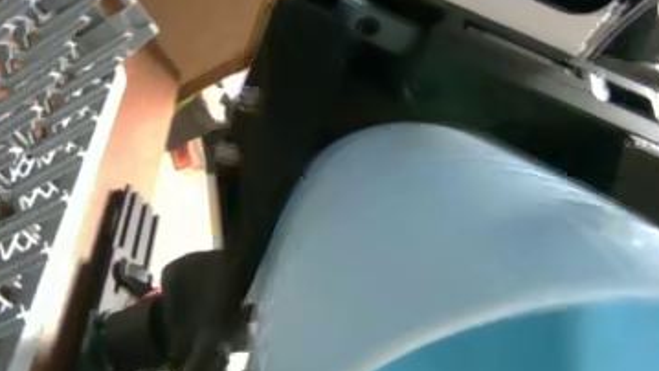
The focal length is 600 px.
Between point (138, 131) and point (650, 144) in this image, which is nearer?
point (650, 144)

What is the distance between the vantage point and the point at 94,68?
0.63m

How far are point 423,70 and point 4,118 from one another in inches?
17.22

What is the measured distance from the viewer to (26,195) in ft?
1.63

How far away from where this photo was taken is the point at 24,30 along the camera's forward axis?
57.0cm

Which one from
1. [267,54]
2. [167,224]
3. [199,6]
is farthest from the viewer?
[199,6]

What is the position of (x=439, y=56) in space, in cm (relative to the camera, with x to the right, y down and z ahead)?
(2.6, -3.1, 14.6)

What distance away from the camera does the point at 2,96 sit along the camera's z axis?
0.50m

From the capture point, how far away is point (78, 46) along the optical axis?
24.68 inches

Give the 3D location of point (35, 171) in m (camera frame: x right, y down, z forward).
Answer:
(-0.267, -0.012, 0.512)

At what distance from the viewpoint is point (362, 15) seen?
14.9 centimetres

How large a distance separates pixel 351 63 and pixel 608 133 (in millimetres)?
64

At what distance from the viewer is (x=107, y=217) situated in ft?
2.01

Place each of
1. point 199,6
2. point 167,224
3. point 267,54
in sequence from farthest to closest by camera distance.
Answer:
point 199,6 > point 167,224 > point 267,54

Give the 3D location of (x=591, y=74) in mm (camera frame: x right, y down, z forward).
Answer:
(66, -29, 161)

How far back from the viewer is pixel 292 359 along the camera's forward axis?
7.2 cm

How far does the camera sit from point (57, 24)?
59.5 centimetres

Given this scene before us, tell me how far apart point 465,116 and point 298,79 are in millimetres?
44

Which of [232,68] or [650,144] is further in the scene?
[232,68]

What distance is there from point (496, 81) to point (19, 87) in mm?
509

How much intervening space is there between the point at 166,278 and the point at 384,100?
0.38m

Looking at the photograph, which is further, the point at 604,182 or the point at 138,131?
the point at 138,131

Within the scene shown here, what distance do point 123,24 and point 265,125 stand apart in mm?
592
